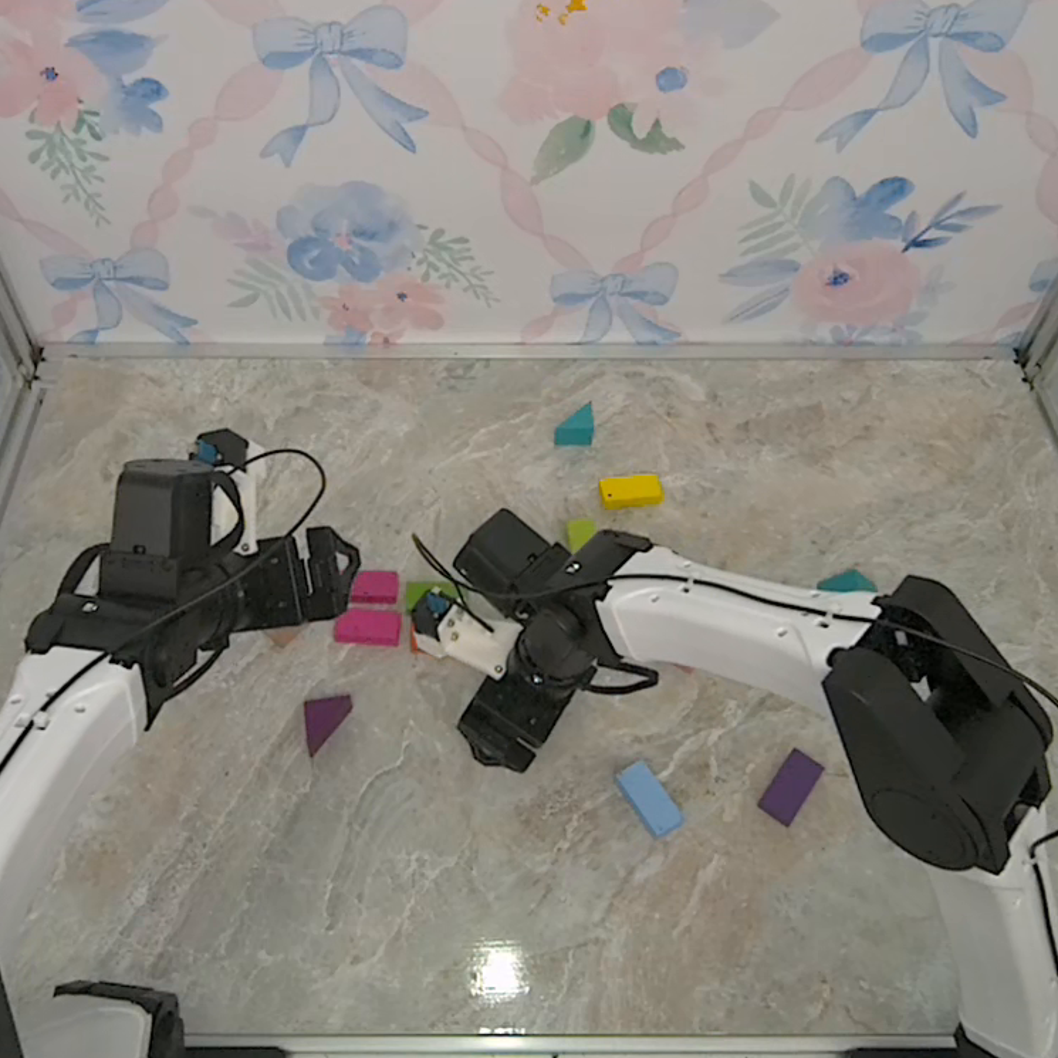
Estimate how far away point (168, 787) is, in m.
0.909
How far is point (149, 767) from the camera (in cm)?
92.0
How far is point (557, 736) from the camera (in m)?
0.939
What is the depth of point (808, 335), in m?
1.268
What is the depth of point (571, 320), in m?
1.244
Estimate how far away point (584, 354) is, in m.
1.264
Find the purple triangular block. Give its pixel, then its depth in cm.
(321, 715), 94.2 cm
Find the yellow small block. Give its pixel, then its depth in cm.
(618, 494), 109.8 cm
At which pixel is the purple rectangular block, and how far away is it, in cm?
(788, 791), 90.4 cm
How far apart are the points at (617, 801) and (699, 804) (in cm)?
7.0
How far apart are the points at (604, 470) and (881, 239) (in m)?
0.395
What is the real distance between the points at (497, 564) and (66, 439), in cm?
59.6
